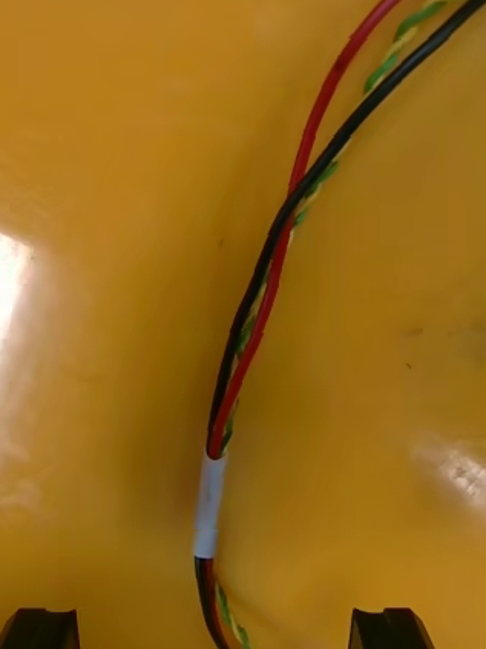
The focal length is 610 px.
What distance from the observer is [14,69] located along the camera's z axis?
0.295ft

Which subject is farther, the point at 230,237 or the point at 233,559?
the point at 233,559

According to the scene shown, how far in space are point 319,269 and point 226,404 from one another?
0.03 meters

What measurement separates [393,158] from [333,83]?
0.049 ft

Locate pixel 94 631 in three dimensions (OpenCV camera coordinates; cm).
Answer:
(-3.4, 7.0, 13.6)

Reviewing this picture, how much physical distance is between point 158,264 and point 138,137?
0.02 meters

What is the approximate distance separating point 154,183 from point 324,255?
0.03m

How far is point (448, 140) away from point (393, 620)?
0.254ft

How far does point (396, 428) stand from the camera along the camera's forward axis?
0.381 ft

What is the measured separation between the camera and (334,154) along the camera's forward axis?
94 millimetres

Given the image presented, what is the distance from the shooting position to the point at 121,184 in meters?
0.10

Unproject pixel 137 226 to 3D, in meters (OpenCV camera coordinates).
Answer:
(-0.018, -0.016, 0.100)

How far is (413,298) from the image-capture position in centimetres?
10.6

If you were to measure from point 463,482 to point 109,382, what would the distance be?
7.2 centimetres

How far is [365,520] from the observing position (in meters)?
0.12

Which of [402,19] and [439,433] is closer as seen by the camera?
[402,19]

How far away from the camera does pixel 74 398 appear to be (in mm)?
112

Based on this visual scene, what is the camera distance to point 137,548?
0.13 meters

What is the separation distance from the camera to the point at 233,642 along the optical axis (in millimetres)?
136

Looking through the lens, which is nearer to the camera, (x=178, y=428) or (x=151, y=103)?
(x=151, y=103)

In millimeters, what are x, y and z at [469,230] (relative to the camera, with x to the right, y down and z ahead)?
(37, -15, 102)
